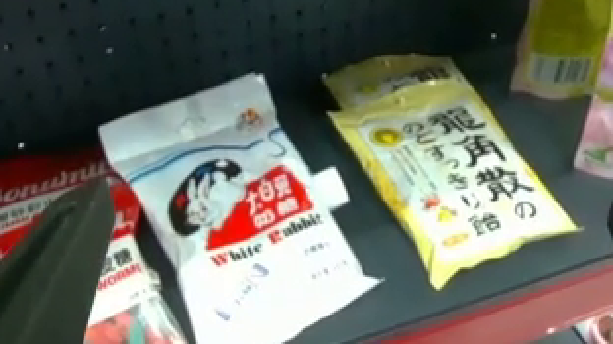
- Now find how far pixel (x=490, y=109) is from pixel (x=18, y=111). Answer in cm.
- around 42.2 centimetres
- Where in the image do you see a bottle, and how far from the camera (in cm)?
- No bottle in view, so I can't say.
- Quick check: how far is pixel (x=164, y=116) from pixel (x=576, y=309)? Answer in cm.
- around 35.3 centimetres
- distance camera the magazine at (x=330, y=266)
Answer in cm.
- The camera can't see the magazine from here.
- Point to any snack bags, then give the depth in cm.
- (x=260, y=242), 45.7 centimetres
